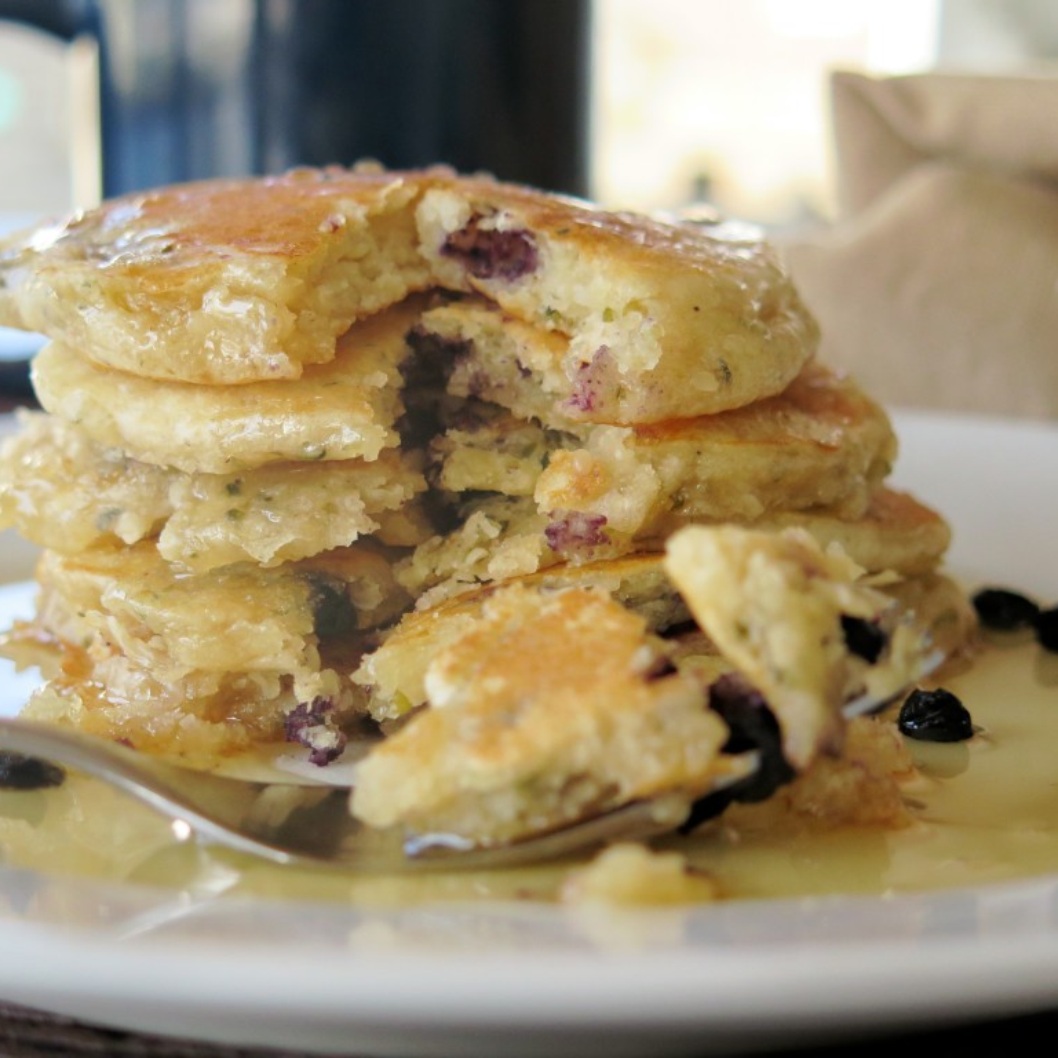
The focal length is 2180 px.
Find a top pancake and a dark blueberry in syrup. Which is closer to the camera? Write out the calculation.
Top pancake: at (380, 252), depth ≈ 25.6 cm
Dark blueberry in syrup: at (741, 741), depth ≈ 19.7 cm
Comparison: 19.7 < 25.6
Closer to the camera: dark blueberry in syrup
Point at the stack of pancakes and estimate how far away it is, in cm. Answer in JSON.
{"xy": [415, 456], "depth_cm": 25.9}
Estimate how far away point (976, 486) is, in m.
0.327
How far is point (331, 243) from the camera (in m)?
0.246
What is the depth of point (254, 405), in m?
0.240
